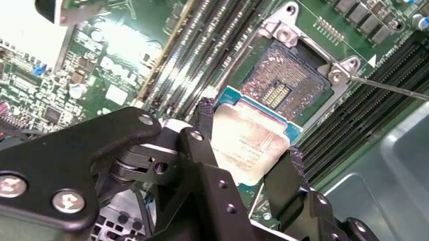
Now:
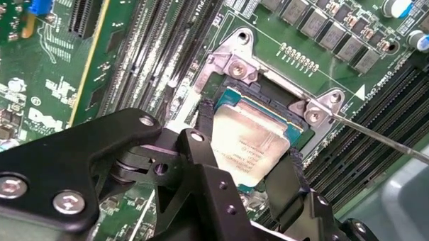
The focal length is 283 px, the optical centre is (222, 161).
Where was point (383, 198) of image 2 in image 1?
[383, 151]
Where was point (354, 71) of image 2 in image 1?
[369, 43]
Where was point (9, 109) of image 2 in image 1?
[85, 56]
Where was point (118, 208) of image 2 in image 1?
hidden
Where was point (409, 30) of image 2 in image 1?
[413, 13]
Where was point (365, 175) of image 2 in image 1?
[368, 130]
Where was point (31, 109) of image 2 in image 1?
[104, 58]
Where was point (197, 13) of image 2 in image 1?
out of view
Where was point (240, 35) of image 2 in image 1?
[287, 8]
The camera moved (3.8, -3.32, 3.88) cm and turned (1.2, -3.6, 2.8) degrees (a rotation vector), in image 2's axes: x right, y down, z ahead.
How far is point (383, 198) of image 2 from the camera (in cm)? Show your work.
Match in image 1: (383, 151)
Lens distortion: small
With the camera's turn undone = (383, 151) rotated by (-1.2, 3.6, -2.8) degrees = (407, 148)
Parallax in y = 148 - 198 = -50 px
Pixels from centre = 148 - 161 = -13 px
Depth = (focal length * move down - pixels from centre * move ahead) / parallax = (283 * (-3.32) - (-13) * 3.88) / (-50) = (-939.56 - (-50.44)) / (-50) = -889.12 / (-50) = 17.8 cm
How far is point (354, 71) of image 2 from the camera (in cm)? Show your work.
Match in image 1: (369, 43)
Lens distortion: small
With the camera's turn undone = (369, 43) rotated by (-1.2, 3.6, -2.8) degrees = (385, 38)
Parallax in y = 38 - 71 = -33 px
Pixels from centre = 38 - 161 = -123 px
Depth = (focal length * move down - pixels from centre * move ahead) / parallax = (283 * (-3.32) - (-123) * 3.88) / (-33) = (-939.56 - (-477.24)) / (-33) = -462.32 / (-33) = 14.0 cm
